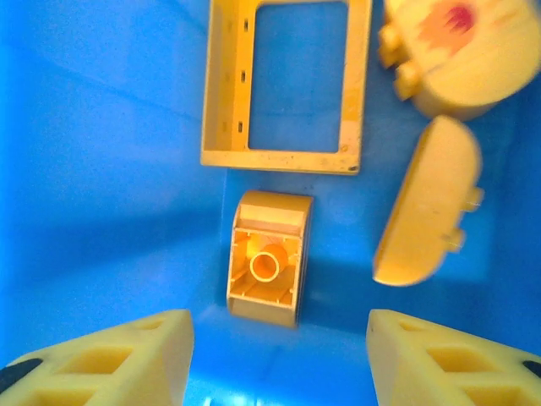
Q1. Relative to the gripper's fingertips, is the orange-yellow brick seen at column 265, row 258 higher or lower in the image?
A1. higher

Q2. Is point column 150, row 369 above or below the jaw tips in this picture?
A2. below

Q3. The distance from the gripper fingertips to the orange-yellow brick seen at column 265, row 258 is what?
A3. 5.8 centimetres

